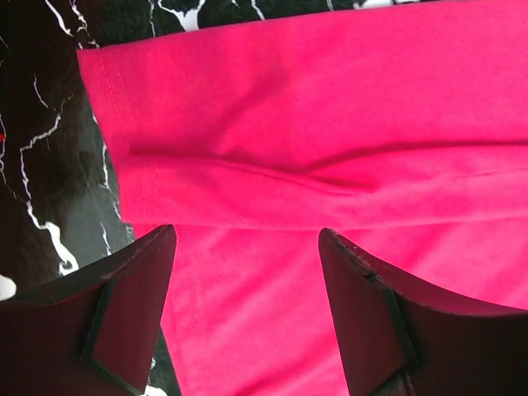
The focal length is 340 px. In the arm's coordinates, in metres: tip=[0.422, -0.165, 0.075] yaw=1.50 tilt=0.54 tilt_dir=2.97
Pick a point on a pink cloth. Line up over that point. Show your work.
Pink cloth: pixel (374, 125)
Spot straight below the gripper: (242, 195)
Error right in the picture ≈ 0.074 m
Error up in the picture ≈ 0.040 m
Picture right, in the arm's axes = (cos(yaw), sin(yaw)) = (cos(1.50), sin(1.50)) = (0.071, 0.997)
Picture up, in the arm's axes = (-sin(yaw), cos(yaw)) = (-0.997, 0.071)
Move = error right * picture right + error up * picture up = 0.074 * (0.071, 0.997) + 0.040 * (-0.997, 0.071) = (-0.035, 0.077) m
New position = tip + move = (0.422, -0.165) + (-0.035, 0.077) = (0.387, -0.088) m
Distance to move = sqrt((-0.035)^2 + 0.077^2) = 0.085 m
Lined up before the move (within 0.02 m)? 0.085 >= 0.02, so no
